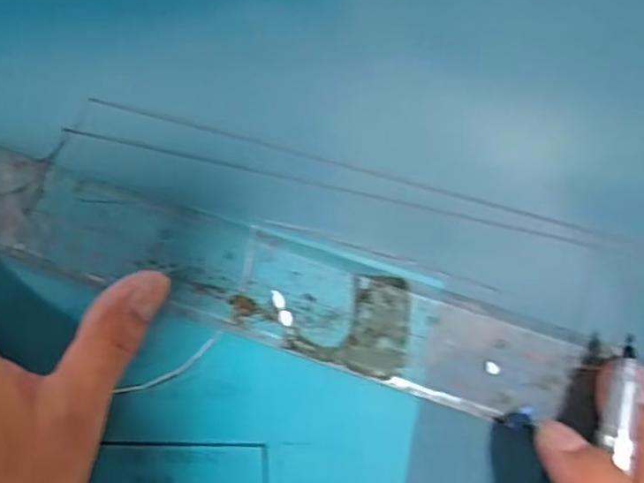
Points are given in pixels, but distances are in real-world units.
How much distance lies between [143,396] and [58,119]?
0.11 m

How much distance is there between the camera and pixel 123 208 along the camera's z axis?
0.783ft

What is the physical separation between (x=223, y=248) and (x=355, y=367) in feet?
0.21

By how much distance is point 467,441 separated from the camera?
253 millimetres

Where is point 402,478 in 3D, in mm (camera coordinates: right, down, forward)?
(27, 86, 252)

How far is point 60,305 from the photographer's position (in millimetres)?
237

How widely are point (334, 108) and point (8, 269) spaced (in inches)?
5.33

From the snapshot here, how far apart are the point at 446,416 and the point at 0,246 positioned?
0.17 meters

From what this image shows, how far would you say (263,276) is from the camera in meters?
0.24

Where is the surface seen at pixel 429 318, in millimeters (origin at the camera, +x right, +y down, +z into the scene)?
(36, 27, 247)

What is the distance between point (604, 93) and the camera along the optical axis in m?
0.25

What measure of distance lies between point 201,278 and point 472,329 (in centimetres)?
9.6

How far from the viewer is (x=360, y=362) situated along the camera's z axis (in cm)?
24.8

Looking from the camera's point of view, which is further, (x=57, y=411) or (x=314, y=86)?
(x=314, y=86)

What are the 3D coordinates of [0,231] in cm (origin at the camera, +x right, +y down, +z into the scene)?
(-12.1, -0.4, 23.2)

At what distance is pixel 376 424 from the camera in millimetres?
250

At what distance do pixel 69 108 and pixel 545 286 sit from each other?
181mm

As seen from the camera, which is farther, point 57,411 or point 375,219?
point 375,219

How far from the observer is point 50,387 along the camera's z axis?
0.722ft

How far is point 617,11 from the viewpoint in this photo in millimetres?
250

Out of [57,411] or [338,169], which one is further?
[338,169]
